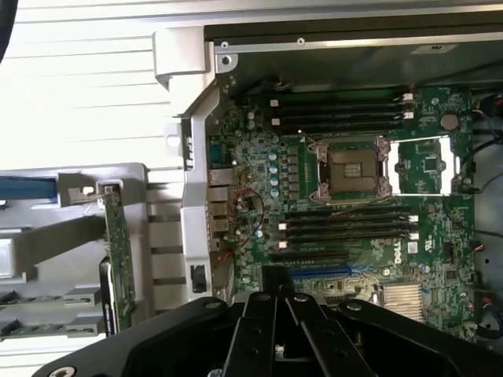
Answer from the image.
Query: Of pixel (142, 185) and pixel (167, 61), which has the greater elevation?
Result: Pixel (167, 61)
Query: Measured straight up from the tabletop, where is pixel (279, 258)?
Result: 1.8 centimetres
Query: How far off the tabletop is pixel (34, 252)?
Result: 12.3 centimetres
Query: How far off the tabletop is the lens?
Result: 37.0 centimetres
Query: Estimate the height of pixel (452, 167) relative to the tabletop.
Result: 6.2 centimetres
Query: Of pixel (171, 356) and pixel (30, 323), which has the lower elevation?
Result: Pixel (30, 323)
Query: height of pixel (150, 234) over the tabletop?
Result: 0.0 centimetres
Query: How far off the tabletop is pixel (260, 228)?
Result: 1.6 centimetres
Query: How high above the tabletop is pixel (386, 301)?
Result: 1.8 centimetres
